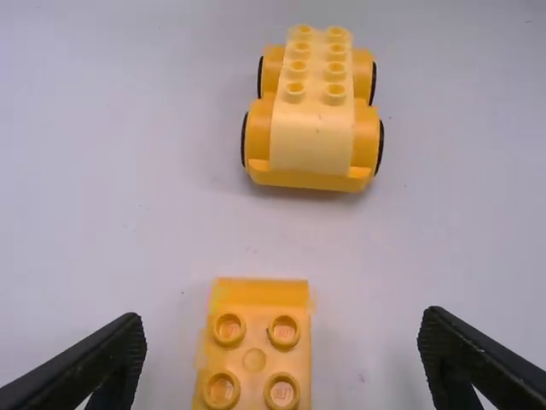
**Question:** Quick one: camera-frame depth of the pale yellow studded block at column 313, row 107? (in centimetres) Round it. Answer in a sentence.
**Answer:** I'd estimate 13 cm.

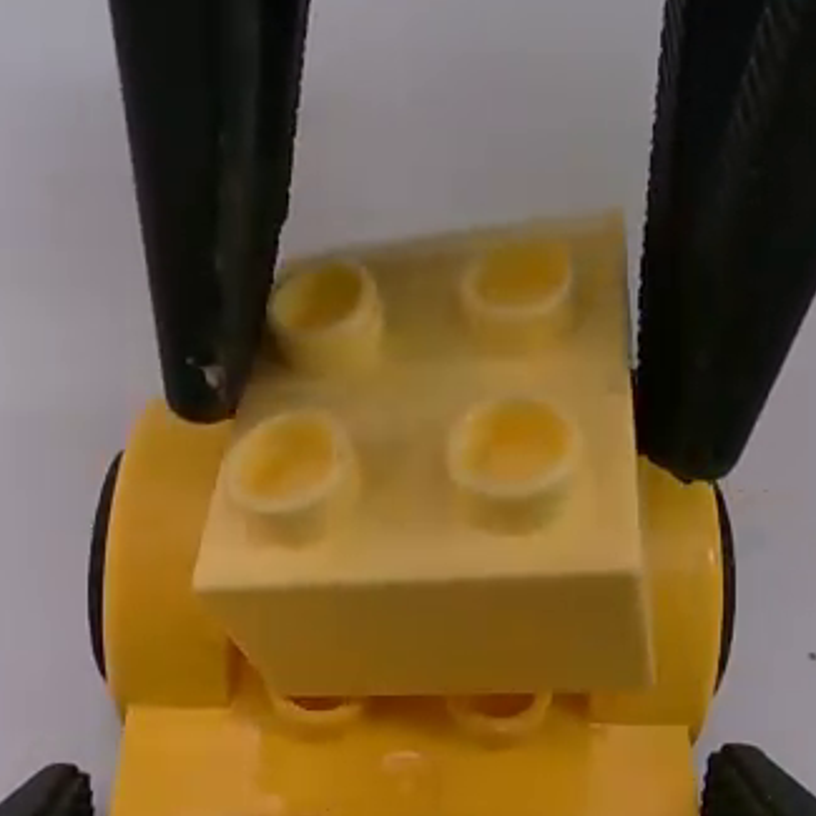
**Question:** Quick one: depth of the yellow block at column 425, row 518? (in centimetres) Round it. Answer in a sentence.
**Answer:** I'd estimate 7 cm.

